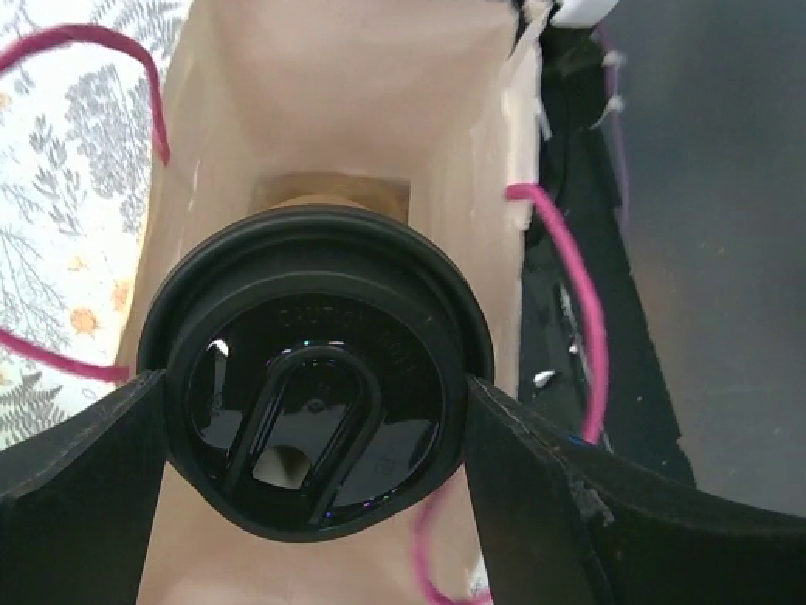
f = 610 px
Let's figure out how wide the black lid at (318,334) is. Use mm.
Approximately 76 mm.
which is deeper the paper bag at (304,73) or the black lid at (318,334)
The paper bag.
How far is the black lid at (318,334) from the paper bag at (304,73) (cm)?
Approximately 16.4 cm.
